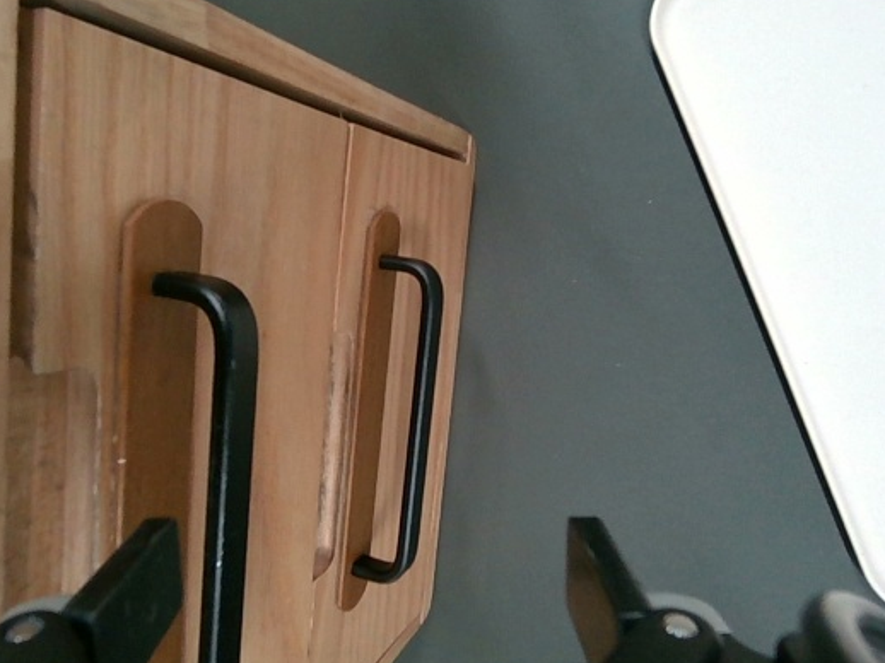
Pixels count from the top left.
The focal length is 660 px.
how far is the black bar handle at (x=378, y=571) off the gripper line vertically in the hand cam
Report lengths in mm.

Looks like 110 mm down.

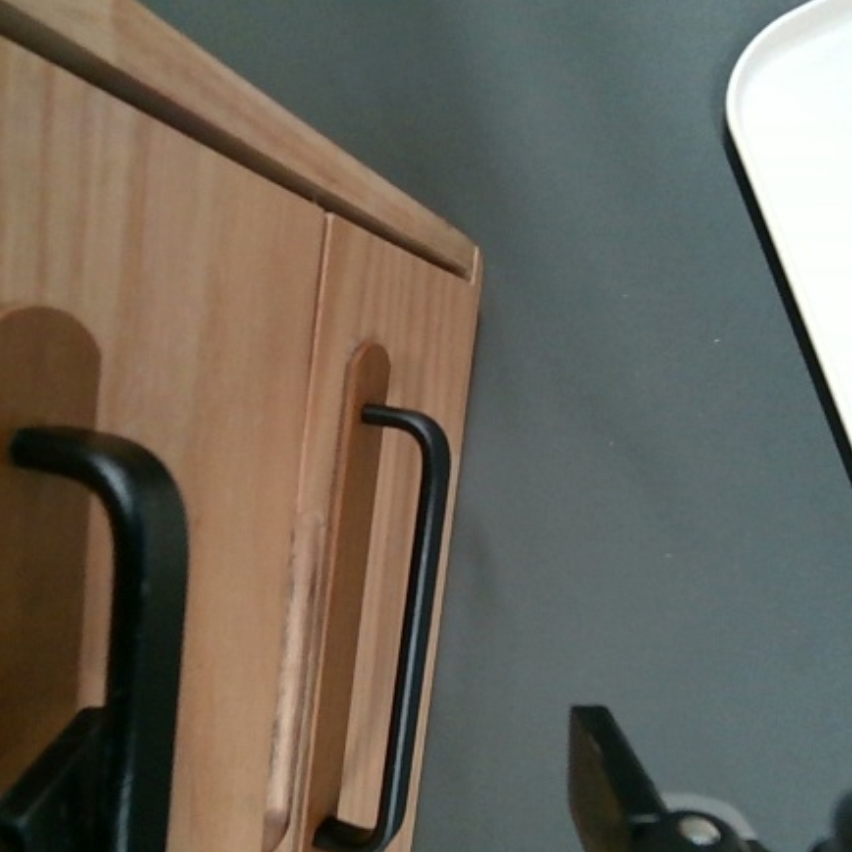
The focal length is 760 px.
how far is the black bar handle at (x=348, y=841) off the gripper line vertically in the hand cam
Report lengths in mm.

Looks like 107 mm down.

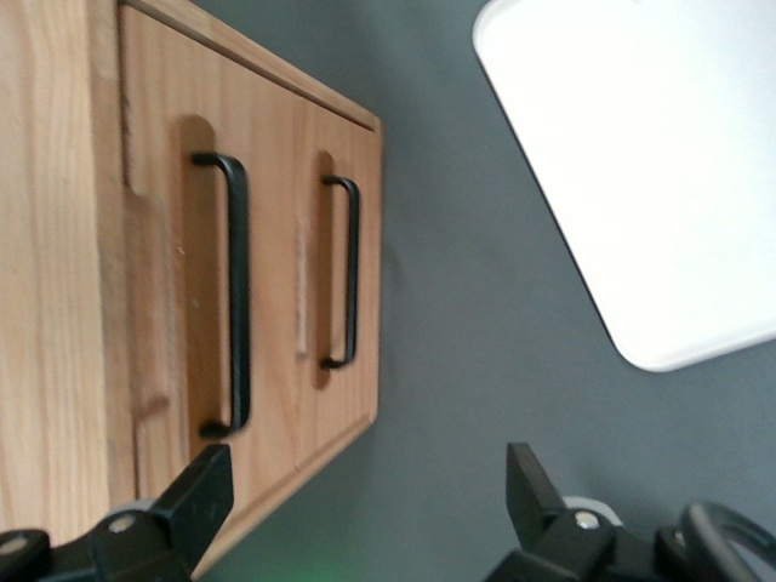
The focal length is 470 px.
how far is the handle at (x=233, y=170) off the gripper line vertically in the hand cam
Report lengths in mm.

Looks like 107 mm up.

